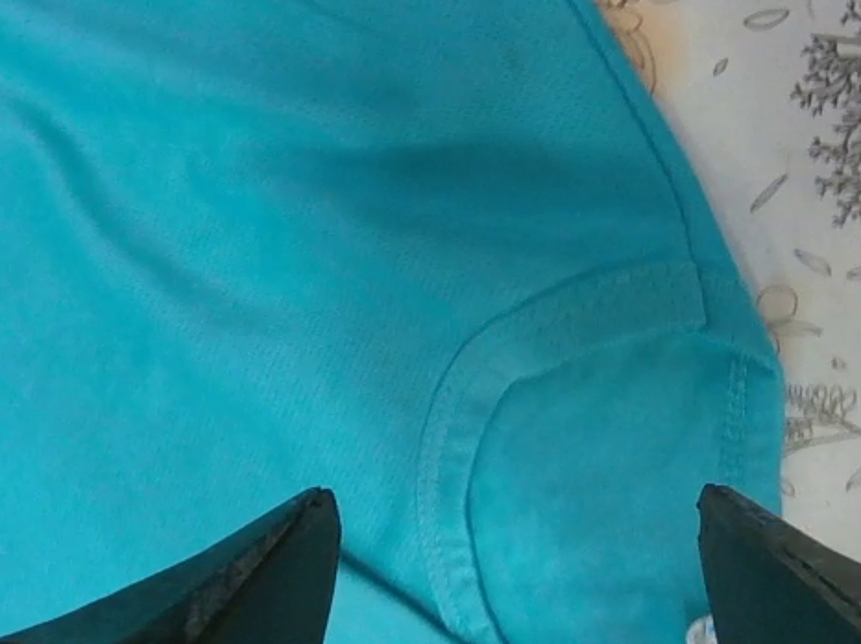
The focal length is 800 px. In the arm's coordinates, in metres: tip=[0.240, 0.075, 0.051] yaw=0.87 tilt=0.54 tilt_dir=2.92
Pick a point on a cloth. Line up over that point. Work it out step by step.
Cloth: pixel (217, 229)
Going straight down, the gripper lands at: (569, 411)
Offset right in the picture ≈ -0.085 m
Offset up in the picture ≈ 0.041 m
Picture right, in the arm's axes = (cos(yaw), sin(yaw)) = (cos(0.87), sin(0.87)) = (0.645, 0.764)
Picture up, in the arm's axes = (-sin(yaw), cos(yaw)) = (-0.764, 0.645)
Move = offset right · picture right + offset up · picture up = -0.085 · (0.645, 0.764) + 0.041 · (-0.764, 0.645) = (-0.086, -0.038) m
Target = tip + move = (0.240, 0.075) + (-0.086, -0.038) = (0.154, 0.037) m
Distance to move = √((-0.086)² + (-0.038)²) = 0.094 m
Lined up already (within 0.02 m)? 0.094 ≥ 0.02, so no
